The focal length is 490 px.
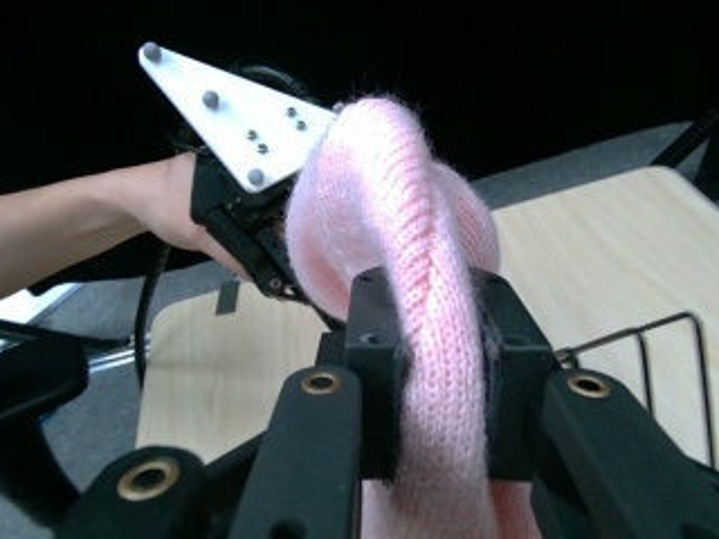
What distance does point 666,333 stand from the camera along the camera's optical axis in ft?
1.327

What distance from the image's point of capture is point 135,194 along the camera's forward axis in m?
0.305

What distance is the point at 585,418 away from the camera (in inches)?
2.39

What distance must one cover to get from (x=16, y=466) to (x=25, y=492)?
5.6 cm

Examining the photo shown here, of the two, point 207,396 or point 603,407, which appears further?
point 207,396

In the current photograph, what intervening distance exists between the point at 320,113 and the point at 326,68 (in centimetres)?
90.1

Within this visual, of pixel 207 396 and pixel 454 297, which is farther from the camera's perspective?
pixel 207 396

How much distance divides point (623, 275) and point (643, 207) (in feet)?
0.331

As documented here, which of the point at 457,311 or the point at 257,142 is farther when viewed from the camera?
the point at 257,142

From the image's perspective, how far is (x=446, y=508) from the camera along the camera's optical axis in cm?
7.3

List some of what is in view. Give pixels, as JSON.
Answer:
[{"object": "hat", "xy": [407, 245]}]

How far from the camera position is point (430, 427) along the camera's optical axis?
0.074m

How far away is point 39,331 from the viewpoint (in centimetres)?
130.8

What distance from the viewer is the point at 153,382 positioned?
47.9 centimetres

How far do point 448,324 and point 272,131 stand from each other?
0.159 meters

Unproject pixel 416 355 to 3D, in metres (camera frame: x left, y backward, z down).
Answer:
(-0.009, -0.078, 0.014)

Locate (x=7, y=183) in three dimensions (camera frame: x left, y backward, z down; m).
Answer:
(0.724, -1.027, -0.179)

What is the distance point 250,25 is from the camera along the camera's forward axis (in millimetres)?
954
